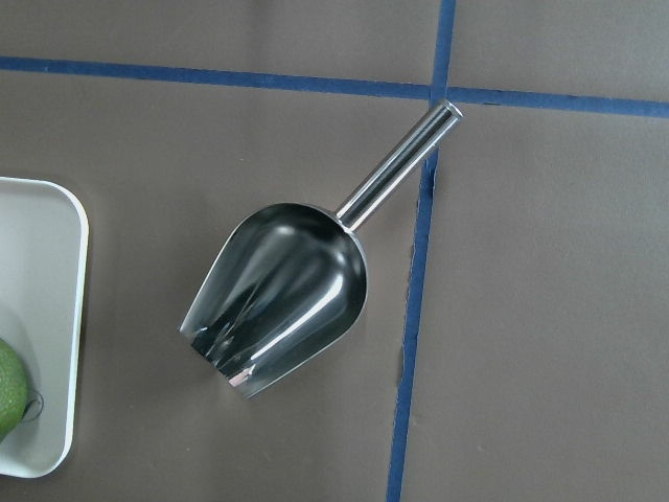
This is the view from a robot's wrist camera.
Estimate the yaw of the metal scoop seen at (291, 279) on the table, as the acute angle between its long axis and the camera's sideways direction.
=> about 46 degrees
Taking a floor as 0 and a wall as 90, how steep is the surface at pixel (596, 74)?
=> about 0 degrees
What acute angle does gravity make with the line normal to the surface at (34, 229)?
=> about 1 degree
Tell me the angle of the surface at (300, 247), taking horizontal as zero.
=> about 9 degrees
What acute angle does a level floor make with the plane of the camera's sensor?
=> about 7 degrees
